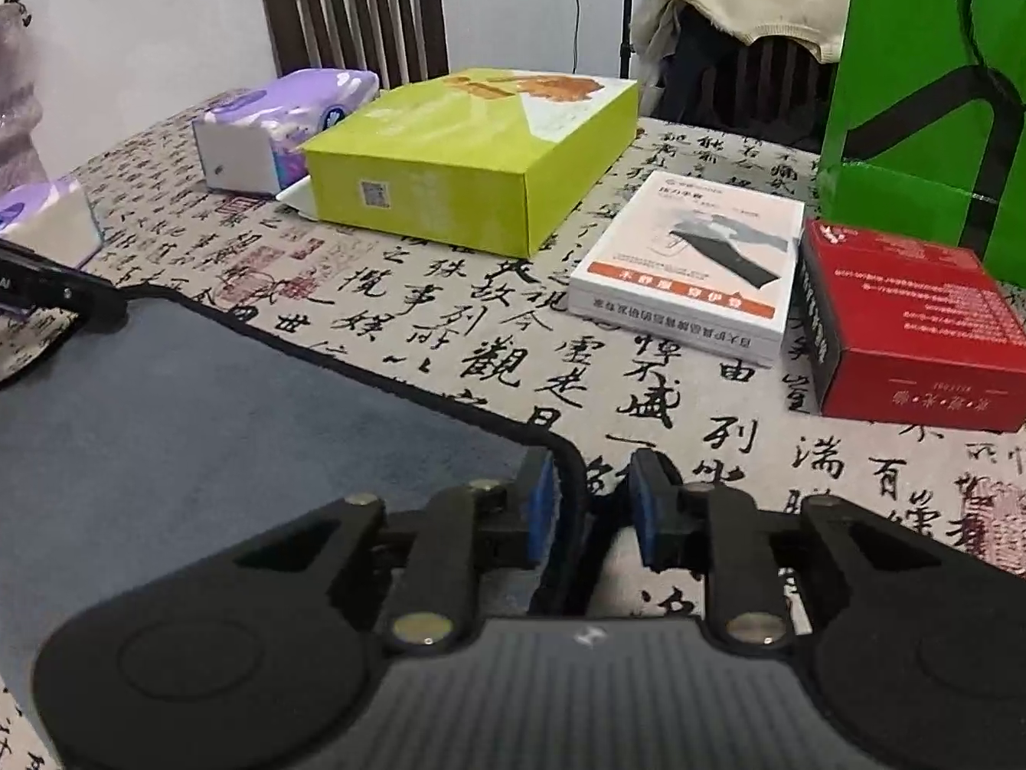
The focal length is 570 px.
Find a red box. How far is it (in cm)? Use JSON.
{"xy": [916, 335], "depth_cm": 20.4}
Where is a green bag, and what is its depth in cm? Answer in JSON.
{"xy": [979, 55], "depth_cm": 24.1}
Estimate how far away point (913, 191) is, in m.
0.305
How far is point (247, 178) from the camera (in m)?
0.355
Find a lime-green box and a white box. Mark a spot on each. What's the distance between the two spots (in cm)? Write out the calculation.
Lime-green box: pixel (481, 159), depth ≈ 27.7 cm
White box: pixel (694, 263), depth ≈ 26.1 cm
Gap across the image ≈ 11.8 cm
Depth gap = 27.7 − 26.1 = 1.6 cm
Distance = √(gap across the image² + depth gap²) = √(11.8² + 1.6²) = 11.9 cm
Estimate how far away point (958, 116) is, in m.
0.268
